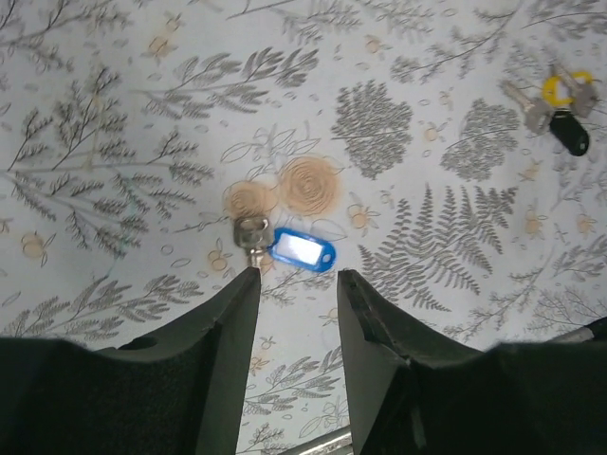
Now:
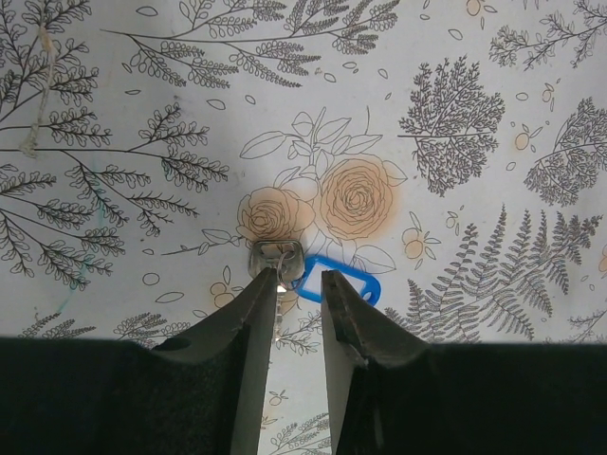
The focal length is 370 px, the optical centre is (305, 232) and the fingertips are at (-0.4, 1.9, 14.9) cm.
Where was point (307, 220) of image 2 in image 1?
[273, 202]
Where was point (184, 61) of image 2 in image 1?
[179, 103]
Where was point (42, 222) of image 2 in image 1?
[96, 213]
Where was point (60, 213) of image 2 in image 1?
[107, 207]
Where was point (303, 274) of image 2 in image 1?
[274, 242]
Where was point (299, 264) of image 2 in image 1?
[270, 234]
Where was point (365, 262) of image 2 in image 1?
[321, 231]
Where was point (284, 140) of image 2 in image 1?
[249, 148]
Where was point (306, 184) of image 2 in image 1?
[269, 177]
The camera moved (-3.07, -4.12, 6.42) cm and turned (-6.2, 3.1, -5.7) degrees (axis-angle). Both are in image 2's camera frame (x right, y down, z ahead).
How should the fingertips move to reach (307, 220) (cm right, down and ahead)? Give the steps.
Same point in image 1: (273, 202)
Lens distortion: small
With the camera's turn undone = (273, 202) rotated by (6.2, -3.1, 5.7) degrees = (257, 157)
Disparity in y = 157 - 220 = -63 px
Pixels from centre = 157 - 232 = -75 px
Depth = (focal length * move down - pixels from centre * move ahead) / disparity = (370 * (-4.12) - (-75) * 6.42) / (-63) = (-1524.4 - (-481.5)) / (-63) = -1042.9 / (-63) = 16.6 cm
Right of the camera = (x - centre x) * depth / focal length = (307 - 305) * 16.6 / 370 = 0.1 cm
Down from the camera = (y - centre y) * depth / focal length = (220 - 232) * 16.6 / 370 = -0.5 cm
From the fingertips = (right, down, depth) - fingertips = (0.1, -0.5, 16.6) - (-0.4, 1.9, 14.9) = (0.5, -2.4, 1.7) cm
Is that point where the fingertips would close? no
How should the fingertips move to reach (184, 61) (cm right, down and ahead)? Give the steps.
Same point in image 1: (179, 103)
Lens distortion: small
With the camera's turn undone = (179, 103) rotated by (6.2, -3.1, 5.7) degrees = (166, 39)
Disparity in y = 39 - 61 = -22 px
Pixels from centre = 39 - 232 = -193 px
Depth = (focal length * move down - pixels from centre * move ahead) / disparity = (370 * (-4.12) - (-193) * 6.42) / (-22) = (-1524.4 - (-1239.06)) / (-22) = -285.34 / (-22) = 13.0 cm
Right of the camera = (x - centre x) * depth / focal length = (184 - 305) * 13.0 / 370 = -4.3 cm
Down from the camera = (y - centre y) * depth / focal length = (61 - 232) * 13.0 / 370 = -6.0 cm
From the fingertips = (right, down, depth) - fingertips = (-4.3, -6.0, 13.0) - (-0.4, 1.9, 14.9) = (-3.9, -7.9, -1.9) cm
Is that point where the fingertips would close? no
